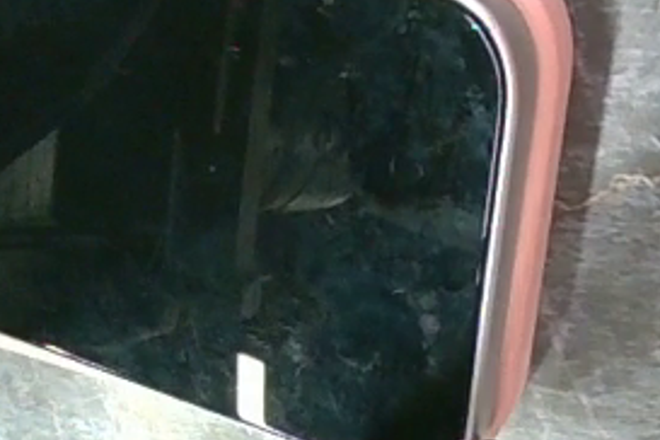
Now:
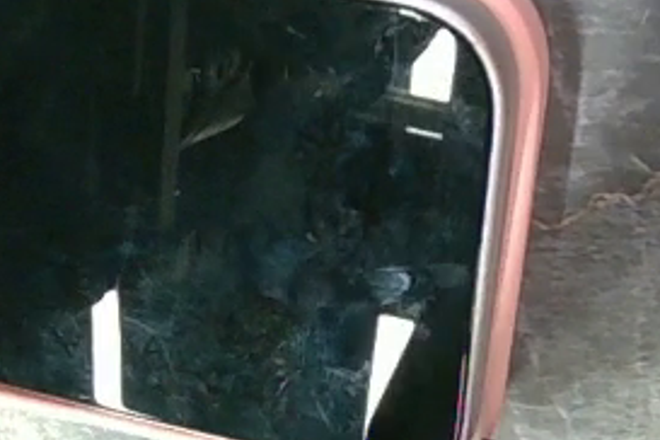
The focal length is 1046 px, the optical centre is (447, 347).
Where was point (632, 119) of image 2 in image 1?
[651, 99]
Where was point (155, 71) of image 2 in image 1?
[194, 38]
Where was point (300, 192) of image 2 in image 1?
[325, 160]
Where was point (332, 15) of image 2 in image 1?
out of view
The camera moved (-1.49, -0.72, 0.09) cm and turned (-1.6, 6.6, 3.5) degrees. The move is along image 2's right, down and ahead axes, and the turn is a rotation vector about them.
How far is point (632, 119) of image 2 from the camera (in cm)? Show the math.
Same point in image 1: (651, 99)
Lens distortion: small
Corrected for the turn = (651, 99) rotated by (1.6, -6.6, -3.5) degrees = (513, 64)
Shift in x = 513 - 632 = -119 px
Pixels from centre = 513 - 447 = 66 px
Depth = (focal length × move right - pixels from centre × move ahead) / shift = (1046 × (-1.49) - 66 × 0.09) / (-119) = (-1558.54 - 5.94) / (-119) = -1564.48 / (-119) = 13.1 cm
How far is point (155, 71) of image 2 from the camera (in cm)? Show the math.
Same point in image 1: (194, 38)
Lens distortion: small
Corrected for the turn = (194, 38) rotated by (1.6, -6.6, -3.5) degrees = (39, 14)
Shift in x = 39 - 155 = -116 px
Pixels from centre = 39 - 447 = -408 px
Depth = (focal length × move right - pixels from centre × move ahead) / shift = (1046 × (-1.49) - (-408) × 0.09) / (-116) = (-1558.54 - (-36.72)) / (-116) = -1521.82 / (-116) = 13.1 cm
